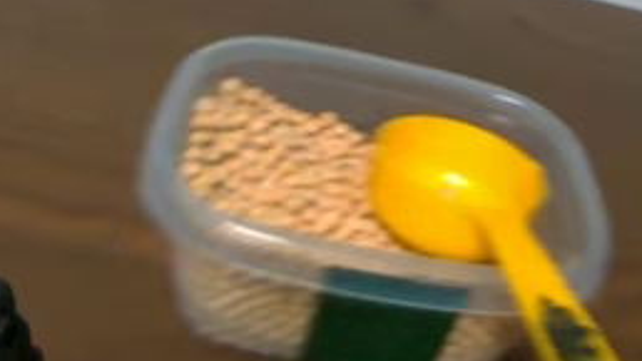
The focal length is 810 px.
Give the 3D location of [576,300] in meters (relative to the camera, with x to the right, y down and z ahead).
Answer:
(0.077, 0.036, 0.241)

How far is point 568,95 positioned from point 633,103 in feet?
0.168

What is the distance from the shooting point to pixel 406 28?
0.522 meters

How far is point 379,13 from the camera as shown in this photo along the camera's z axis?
0.528 m

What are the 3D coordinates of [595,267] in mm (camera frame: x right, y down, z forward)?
(92, 29, 266)

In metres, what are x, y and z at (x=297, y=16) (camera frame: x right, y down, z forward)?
(-0.013, -0.103, 0.499)

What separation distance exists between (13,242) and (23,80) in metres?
0.104

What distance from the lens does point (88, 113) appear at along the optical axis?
1.257ft

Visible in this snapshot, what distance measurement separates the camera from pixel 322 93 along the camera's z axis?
33.1 cm

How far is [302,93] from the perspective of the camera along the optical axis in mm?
331

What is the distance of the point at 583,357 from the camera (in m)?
0.220

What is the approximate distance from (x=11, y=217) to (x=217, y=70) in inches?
3.82

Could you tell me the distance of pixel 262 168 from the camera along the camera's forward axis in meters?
0.303

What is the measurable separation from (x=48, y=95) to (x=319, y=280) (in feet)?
0.654

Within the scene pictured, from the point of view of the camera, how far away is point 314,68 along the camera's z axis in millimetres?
326

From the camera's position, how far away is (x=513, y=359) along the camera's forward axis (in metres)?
0.323
